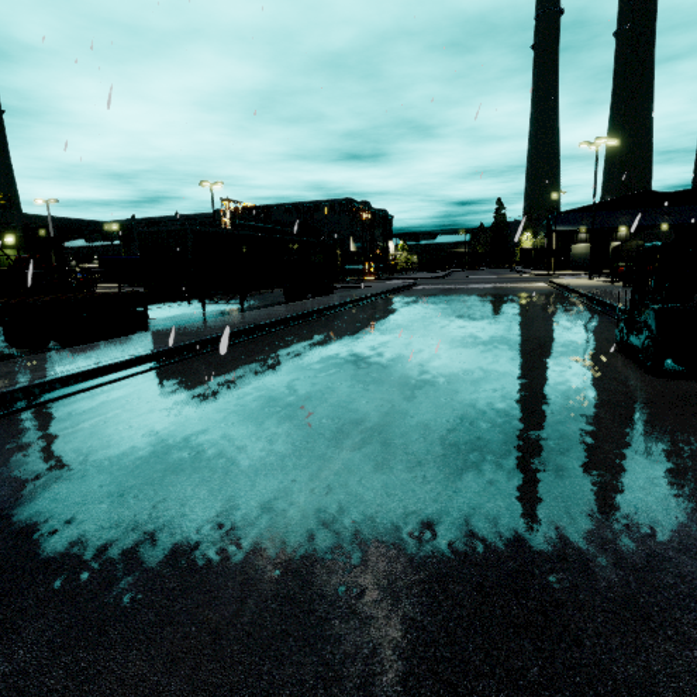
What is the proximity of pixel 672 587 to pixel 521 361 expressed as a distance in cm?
657

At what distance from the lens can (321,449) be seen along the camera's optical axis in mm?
5062

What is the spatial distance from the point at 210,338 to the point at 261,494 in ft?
28.2

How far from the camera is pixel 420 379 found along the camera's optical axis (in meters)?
7.92

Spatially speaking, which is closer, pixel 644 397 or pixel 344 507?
pixel 344 507

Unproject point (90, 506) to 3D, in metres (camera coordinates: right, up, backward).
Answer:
(-2.28, -1.40, -4.07)

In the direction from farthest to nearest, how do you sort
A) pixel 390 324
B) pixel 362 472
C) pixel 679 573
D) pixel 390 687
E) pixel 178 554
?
pixel 390 324 → pixel 362 472 → pixel 178 554 → pixel 679 573 → pixel 390 687

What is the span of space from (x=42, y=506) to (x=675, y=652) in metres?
4.77

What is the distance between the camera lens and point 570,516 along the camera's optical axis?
354cm

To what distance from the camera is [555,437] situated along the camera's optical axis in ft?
16.7

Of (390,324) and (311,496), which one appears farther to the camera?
(390,324)

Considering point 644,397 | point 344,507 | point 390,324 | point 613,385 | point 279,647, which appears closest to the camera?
point 279,647

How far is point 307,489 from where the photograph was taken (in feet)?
13.7

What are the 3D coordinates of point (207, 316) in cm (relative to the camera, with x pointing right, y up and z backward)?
(-703, 161, -2273)

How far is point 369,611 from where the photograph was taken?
2.67 metres

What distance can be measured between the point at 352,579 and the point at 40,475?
145 inches

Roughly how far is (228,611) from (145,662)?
1.58 ft

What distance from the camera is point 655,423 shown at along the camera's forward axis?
5.39m

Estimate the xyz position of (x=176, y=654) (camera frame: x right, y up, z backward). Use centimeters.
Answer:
(-92, -164, -245)

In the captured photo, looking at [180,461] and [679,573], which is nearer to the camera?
[679,573]

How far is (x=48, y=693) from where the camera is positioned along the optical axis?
227 centimetres

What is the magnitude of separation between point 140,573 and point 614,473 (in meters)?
4.08

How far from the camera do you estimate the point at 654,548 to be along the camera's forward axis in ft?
10.2
